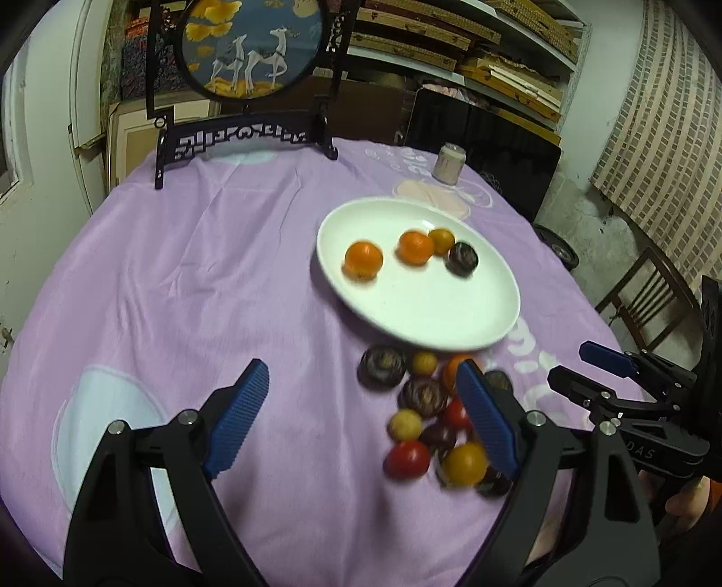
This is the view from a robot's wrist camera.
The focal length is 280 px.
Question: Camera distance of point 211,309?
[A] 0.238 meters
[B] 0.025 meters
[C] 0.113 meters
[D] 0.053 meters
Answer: [A] 0.238 meters

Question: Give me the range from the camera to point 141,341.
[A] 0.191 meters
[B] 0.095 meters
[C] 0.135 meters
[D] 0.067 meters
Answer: [A] 0.191 meters

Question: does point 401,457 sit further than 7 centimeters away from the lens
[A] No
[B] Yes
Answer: [B] Yes

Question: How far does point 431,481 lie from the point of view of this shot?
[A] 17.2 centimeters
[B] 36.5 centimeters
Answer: [A] 17.2 centimeters

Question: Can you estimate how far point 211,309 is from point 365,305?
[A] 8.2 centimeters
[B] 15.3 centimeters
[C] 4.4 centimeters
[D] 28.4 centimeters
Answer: [B] 15.3 centimeters

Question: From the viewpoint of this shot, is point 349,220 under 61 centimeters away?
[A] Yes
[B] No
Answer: [A] Yes

